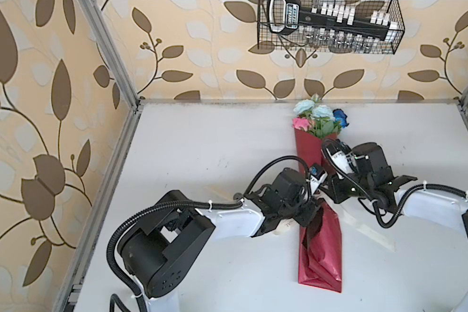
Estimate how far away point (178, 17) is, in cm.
101.9
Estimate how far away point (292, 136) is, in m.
1.099
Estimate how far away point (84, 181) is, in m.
0.978
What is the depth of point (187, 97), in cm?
126.2
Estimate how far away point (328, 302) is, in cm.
82.2
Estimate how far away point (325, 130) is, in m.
1.091
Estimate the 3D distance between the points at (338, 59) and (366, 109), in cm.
20.6
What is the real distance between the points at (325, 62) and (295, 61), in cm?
9.8
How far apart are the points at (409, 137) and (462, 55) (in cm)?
30.7
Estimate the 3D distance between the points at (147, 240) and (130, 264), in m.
0.040
